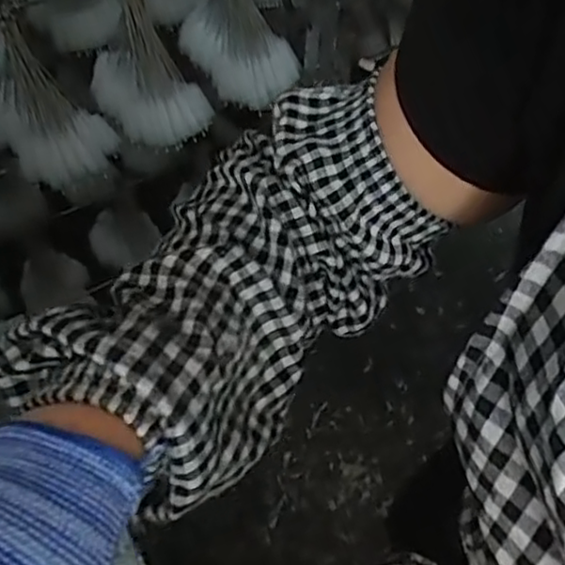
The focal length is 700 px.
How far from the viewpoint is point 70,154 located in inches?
32.20

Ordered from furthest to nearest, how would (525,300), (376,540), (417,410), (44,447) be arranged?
(417,410) → (376,540) → (525,300) → (44,447)

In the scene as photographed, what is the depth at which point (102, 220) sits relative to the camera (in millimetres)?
1241

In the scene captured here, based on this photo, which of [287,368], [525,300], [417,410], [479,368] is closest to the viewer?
[525,300]

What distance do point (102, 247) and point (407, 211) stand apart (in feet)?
3.29

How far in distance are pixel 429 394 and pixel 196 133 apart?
2.208 ft

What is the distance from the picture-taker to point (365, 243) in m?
0.36

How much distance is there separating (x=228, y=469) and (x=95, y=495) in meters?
0.08

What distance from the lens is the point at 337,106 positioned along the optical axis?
358 millimetres

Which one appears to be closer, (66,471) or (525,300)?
(66,471)

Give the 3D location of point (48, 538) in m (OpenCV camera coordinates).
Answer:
(-0.068, 0.074, 0.208)

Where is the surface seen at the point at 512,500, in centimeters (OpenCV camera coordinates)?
(10.0, 9.4, 30.4)

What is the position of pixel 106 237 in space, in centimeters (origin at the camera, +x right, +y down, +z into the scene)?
(-31.7, -8.2, 126.7)

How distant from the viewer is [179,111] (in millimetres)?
866

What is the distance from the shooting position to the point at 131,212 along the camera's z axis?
4.141 feet

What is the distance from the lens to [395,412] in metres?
1.26

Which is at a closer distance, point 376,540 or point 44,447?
point 44,447

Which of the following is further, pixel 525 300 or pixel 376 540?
pixel 376 540

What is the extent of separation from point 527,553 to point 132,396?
0.18 m

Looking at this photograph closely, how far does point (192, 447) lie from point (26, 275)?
94.6 centimetres

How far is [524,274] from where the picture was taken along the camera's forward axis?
262mm

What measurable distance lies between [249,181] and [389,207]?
71 millimetres

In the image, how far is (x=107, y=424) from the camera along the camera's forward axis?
242 millimetres
